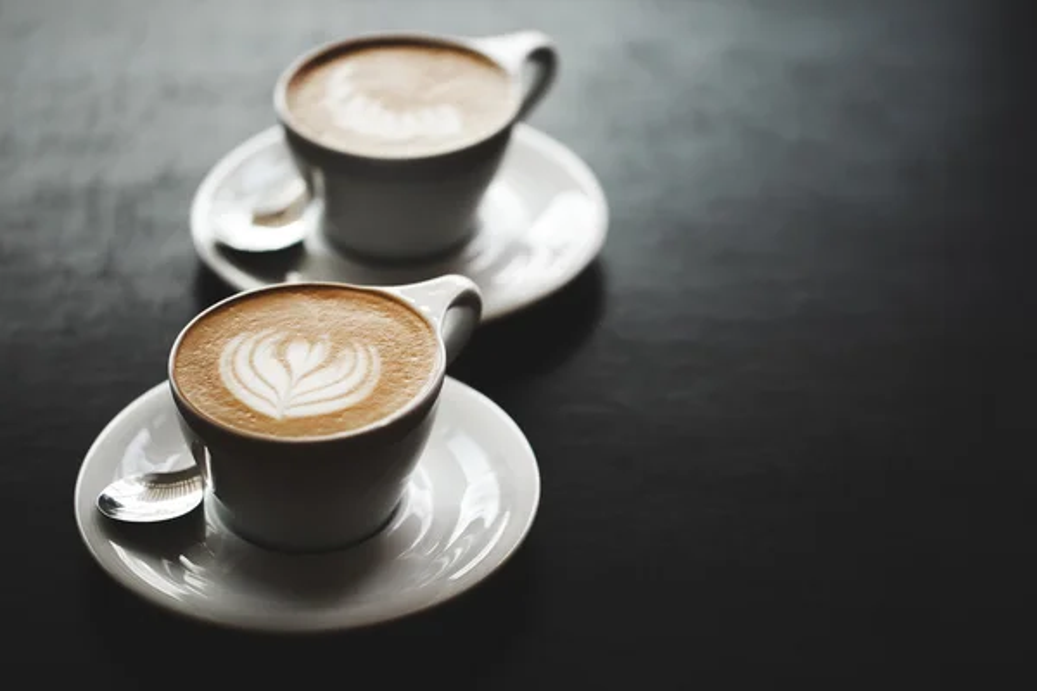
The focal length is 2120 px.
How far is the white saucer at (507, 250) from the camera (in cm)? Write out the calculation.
Opposite edges: (189, 226), (610, 221)
Actual size across the view ≈ 15.8 cm
Apparent size = √((610 − 189)² + (226 − 221)²) = 421 px
Depth = focal length × actual size ÷ apparent size = 2120 × 15.8 ÷ 421 = 79.6 cm
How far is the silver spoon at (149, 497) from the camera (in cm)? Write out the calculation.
Opposite edges: (97, 507), (203, 489)
Actual size across the view ≈ 3.3 cm
Apparent size = √((203 − 97)² + (507 − 489)²) = 108 px
Depth = focal length × actual size ÷ apparent size = 2120 × 3.3 ÷ 108 = 64.8 cm
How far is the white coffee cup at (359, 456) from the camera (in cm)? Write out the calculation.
Opposite edges: (172, 345), (464, 345)
Actual size across the view ≈ 8.7 cm
Apparent size = 464 − 172 = 292 px
Depth = focal length × actual size ÷ apparent size = 2120 × 8.7 ÷ 292 = 63.2 cm
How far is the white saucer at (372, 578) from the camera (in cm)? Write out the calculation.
Opposite edges: (72, 503), (541, 491)
Actual size across the view ≈ 14.3 cm
Apparent size = √((541 − 72)² + (503 − 491)²) = 469 px
Depth = focal length × actual size ÷ apparent size = 2120 × 14.3 ÷ 469 = 64.6 cm
